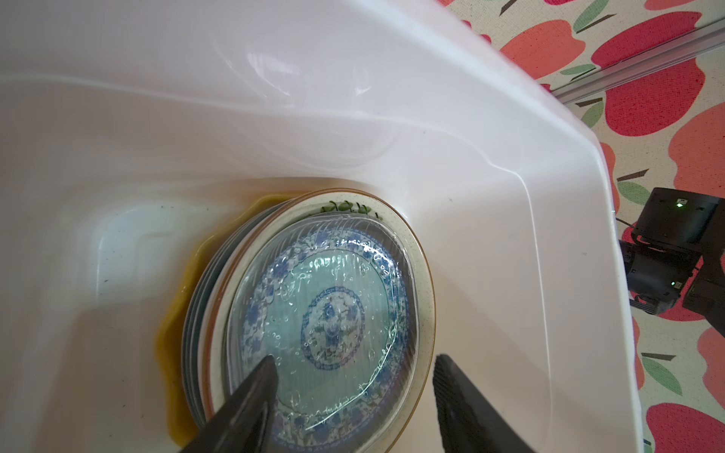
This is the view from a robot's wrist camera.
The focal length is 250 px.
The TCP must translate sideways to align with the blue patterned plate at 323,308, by 0.024 m to the left.
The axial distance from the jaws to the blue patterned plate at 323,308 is 0.071 m.
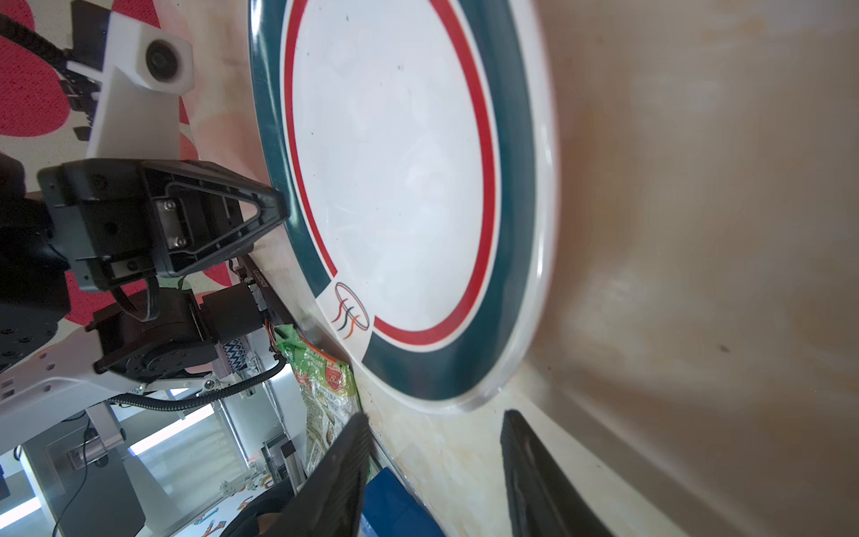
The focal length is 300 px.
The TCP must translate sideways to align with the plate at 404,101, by 0.009 m to the left.
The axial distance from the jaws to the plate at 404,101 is 0.035 m.
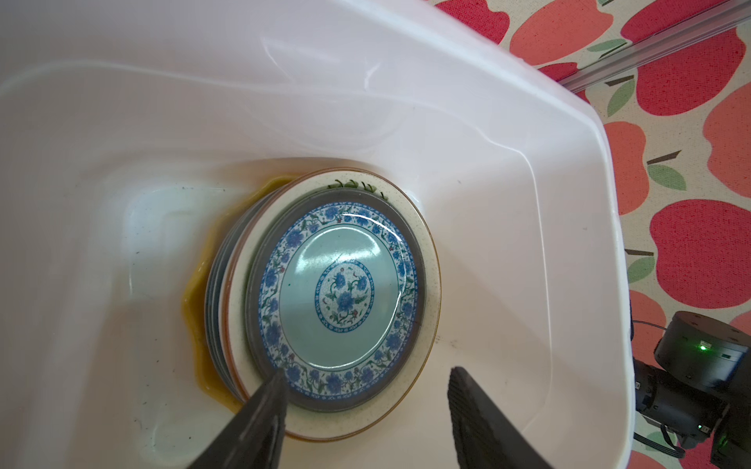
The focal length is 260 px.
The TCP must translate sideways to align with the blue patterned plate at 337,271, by 0.025 m to the left.
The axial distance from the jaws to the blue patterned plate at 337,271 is 0.104 m.
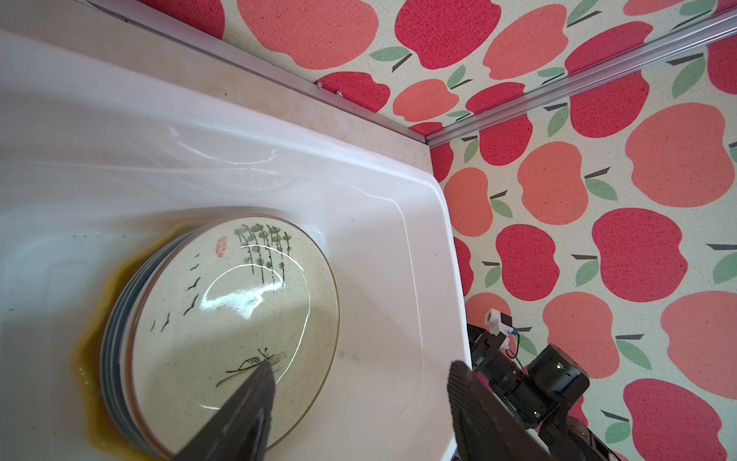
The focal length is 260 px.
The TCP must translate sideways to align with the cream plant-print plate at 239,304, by 0.108 m to the left.
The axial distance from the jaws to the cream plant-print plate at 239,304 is 0.108 m.
